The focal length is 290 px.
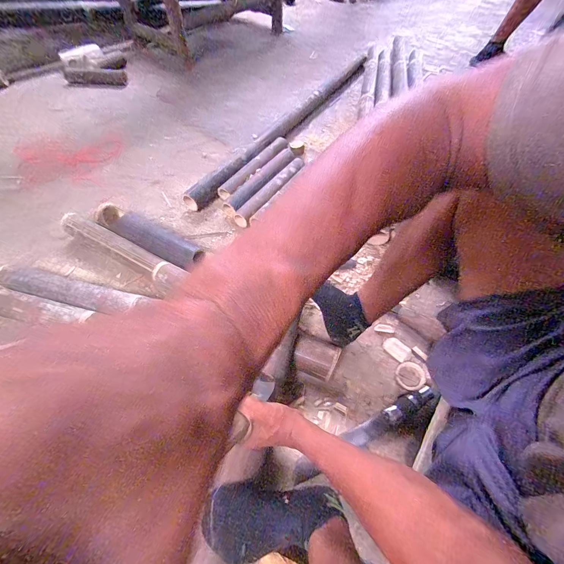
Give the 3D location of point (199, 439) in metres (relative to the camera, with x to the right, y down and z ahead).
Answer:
(-0.172, 0.329, 0.601)

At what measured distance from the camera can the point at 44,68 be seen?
4.670 ft

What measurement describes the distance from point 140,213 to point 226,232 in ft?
0.981

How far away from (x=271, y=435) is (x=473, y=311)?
0.348 m

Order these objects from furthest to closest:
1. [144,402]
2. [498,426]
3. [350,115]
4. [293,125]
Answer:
1. [350,115]
2. [293,125]
3. [144,402]
4. [498,426]

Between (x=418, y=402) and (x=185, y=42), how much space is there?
202.5cm

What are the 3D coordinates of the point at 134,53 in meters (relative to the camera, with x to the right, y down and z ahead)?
(-0.799, -1.239, 1.561)

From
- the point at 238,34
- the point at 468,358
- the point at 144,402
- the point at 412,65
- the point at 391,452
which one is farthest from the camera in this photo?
the point at 238,34

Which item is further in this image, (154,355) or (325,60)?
(325,60)

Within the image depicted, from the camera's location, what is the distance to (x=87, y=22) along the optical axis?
1.462 meters

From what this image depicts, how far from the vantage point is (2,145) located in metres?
1.094

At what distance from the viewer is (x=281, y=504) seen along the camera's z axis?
45.0cm

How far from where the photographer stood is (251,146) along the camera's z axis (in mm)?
1069

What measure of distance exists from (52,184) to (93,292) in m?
0.625

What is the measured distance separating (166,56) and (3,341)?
1.719 meters

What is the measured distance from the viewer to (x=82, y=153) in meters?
1.098

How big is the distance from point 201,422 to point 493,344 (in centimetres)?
58.6

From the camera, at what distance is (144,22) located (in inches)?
60.76

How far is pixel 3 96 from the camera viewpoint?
1232mm

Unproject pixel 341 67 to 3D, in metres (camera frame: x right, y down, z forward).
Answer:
(0.382, -1.380, 1.852)

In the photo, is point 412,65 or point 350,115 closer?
point 350,115

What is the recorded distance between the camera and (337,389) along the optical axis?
0.641 metres

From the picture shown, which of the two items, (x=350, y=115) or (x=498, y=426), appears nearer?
(x=498, y=426)
